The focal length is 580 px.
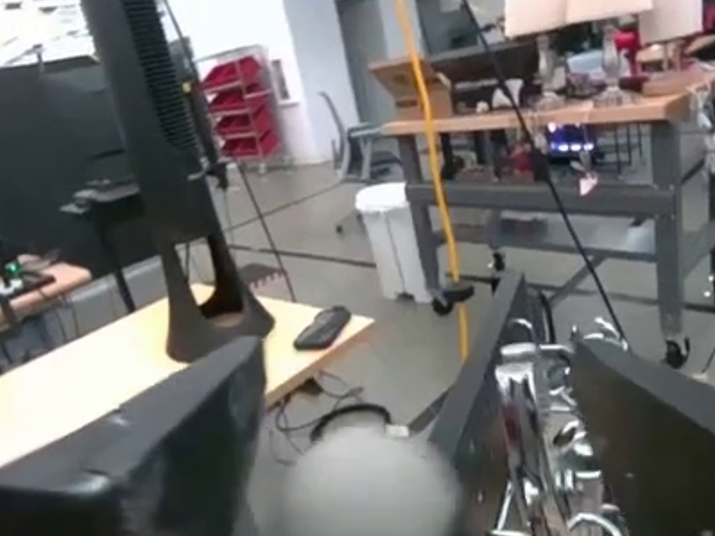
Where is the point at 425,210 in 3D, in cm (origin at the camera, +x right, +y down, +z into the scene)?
(36.1, -30.3, 307.0)

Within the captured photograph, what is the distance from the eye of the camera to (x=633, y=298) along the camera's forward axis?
9.159 feet

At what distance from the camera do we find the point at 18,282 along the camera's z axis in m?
2.237

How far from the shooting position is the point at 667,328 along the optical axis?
221.9 cm

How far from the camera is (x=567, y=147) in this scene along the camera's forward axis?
232.4 cm

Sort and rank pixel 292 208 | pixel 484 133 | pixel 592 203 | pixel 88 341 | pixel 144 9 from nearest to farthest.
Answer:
1. pixel 144 9
2. pixel 88 341
3. pixel 592 203
4. pixel 484 133
5. pixel 292 208

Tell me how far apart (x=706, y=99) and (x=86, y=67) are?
262.4 cm

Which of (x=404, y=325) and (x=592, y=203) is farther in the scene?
(x=404, y=325)

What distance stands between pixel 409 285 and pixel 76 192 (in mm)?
1840

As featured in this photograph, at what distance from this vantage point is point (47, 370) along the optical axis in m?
1.418

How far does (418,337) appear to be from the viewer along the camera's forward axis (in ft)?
9.795

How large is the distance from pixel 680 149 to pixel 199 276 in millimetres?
1617

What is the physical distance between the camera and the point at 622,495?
0.291 feet

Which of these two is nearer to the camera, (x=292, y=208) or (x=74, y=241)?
(x=74, y=241)

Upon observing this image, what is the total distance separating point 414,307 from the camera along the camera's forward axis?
11.063ft

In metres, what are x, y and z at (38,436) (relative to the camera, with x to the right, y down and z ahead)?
(-0.614, 0.325, 1.125)

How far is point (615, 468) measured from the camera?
0.296 ft

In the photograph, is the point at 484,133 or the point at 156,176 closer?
the point at 156,176

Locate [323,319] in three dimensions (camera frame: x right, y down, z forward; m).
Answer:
(-0.078, 0.120, 1.340)

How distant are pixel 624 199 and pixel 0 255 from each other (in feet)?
7.833

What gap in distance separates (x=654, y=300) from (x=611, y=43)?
4.265ft

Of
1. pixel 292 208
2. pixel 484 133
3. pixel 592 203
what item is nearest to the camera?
pixel 592 203

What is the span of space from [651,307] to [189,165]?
230.2cm
